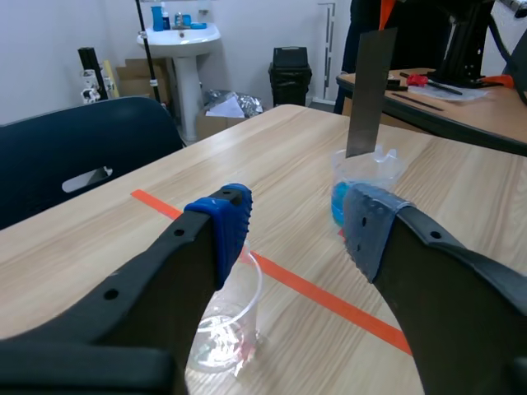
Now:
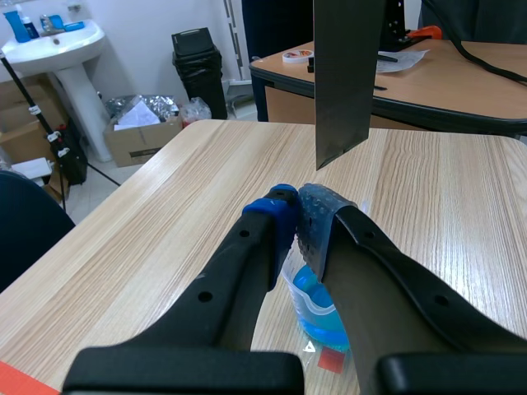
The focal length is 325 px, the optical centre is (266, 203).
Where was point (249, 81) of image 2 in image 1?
[329, 101]
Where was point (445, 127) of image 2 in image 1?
[481, 145]
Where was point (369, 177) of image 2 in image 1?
[406, 160]
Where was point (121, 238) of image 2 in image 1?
[222, 156]
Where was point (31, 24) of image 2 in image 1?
[167, 18]
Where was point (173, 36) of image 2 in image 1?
[275, 49]
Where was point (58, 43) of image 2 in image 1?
[182, 36]
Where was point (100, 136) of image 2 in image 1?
[192, 118]
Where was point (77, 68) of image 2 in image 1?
[191, 59]
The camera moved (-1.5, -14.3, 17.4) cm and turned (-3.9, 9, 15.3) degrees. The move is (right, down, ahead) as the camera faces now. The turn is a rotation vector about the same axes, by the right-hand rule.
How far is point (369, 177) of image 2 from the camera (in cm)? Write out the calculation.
In image 1: (406, 160)
Lens distortion: small
Corrected for the turn = (406, 160) rotated by (3.9, -9, -15.3) degrees = (333, 112)
Disparity in y = 112 - 177 = -65 px
Pixels from centre = 112 - 203 = -91 px
Depth = (focal length × move down - pixels from centre × move ahead) / disparity = (325 × (-14.3) - (-91) × 17.4) / (-65) = (-4647.5 - (-1583.4)) / (-65) = -3064.1 / (-65) = 47.1 cm
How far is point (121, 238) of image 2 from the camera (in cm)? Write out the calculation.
In image 1: (222, 156)
Lens distortion: small
Corrected for the turn = (222, 156) rotated by (3.9, -9, -15.3) degrees = (154, 152)
Disparity in y = 152 - 238 = -86 px
Pixels from centre = 152 - 203 = -51 px
Depth = (focal length × move down - pixels from centre × move ahead) / disparity = (325 × (-14.3) - (-51) × 17.4) / (-86) = (-4647.5 - (-887.4)) / (-86) = -3760.1 / (-86) = 43.7 cm
